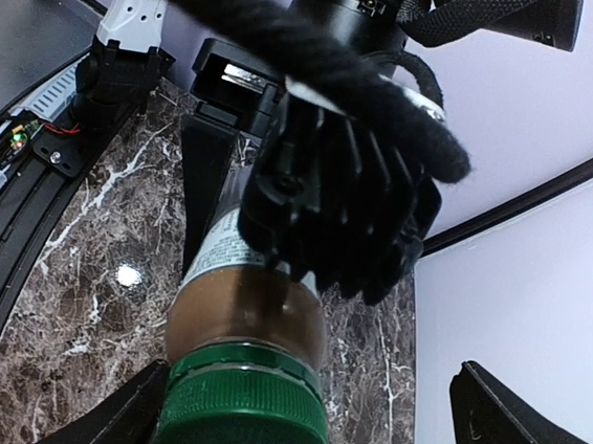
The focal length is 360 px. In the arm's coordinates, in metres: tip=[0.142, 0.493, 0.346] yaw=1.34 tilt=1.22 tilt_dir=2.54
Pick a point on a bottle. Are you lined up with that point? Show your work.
Bottle: at (246, 337)
Going straight down, the gripper lands at: (86, 386)
Error right in the image ≈ -0.028 m, ignoring height (the point only appears right of the landing spot because of the viewpoint)
Error up in the image ≈ 0.008 m
Image right, in the arm's axes = (cos(yaw), sin(yaw)) = (cos(1.34), sin(1.34)) = (0.229, 0.973)
Image up, in the arm's axes = (-sin(yaw), cos(yaw)) = (-0.973, 0.229)
Move = error right × image right + error up × image up = -0.028 × (0.229, 0.973) + 0.008 × (-0.973, 0.229) = (-0.014, -0.025) m
Target = tip + move = (0.142, 0.493) + (-0.014, -0.025) = (0.128, 0.468) m
Distance to move = √((-0.014)² + (-0.025)²) = 0.029 m
Lined up (within 0.02 m)? 0.029 ≥ 0.02, so no
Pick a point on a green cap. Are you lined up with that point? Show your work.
Green cap: at (239, 398)
Going straight down, the gripper lands at: (86, 386)
Error right in the image ≈ -0.034 m, ignoring height (the point only appears right of the landing spot because of the viewpoint)
Error up in the image ≈ -0.008 m
Image right, in the arm's axes = (cos(yaw), sin(yaw)) = (cos(1.34), sin(1.34)) = (0.229, 0.973)
Image up, in the arm's axes = (-sin(yaw), cos(yaw)) = (-0.973, 0.229)
Move = error right × image right + error up × image up = -0.034 × (0.229, 0.973) + (-0.008) × (-0.973, 0.229) = (0.000, -0.035) m
Target = tip + move = (0.142, 0.493) + (0.000, -0.035) = (0.142, 0.458) m
Distance to move = √(0.000² + (-0.035)²) = 0.035 m
Lined up (within 0.02 m)? 0.035 ≥ 0.02, so no
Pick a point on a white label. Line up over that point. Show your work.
White label: at (223, 248)
Going straight down, the gripper lands at: (86, 386)
Error right in the image ≈ -0.029 m, ignoring height (the point only appears right of the landing spot because of the viewpoint)
Error up in the image ≈ 0.037 m
Image right, in the arm's axes = (cos(yaw), sin(yaw)) = (cos(1.34), sin(1.34)) = (0.229, 0.973)
Image up, in the arm's axes = (-sin(yaw), cos(yaw)) = (-0.973, 0.229)
Move = error right × image right + error up × image up = -0.029 × (0.229, 0.973) + 0.037 × (-0.973, 0.229) = (-0.043, -0.020) m
Target = tip + move = (0.142, 0.493) + (-0.043, -0.020) = (0.099, 0.473) m
Distance to move = √((-0.043)² + (-0.020)²) = 0.047 m
Lined up already (within 0.02 m)? 0.047 ≥ 0.02, so no
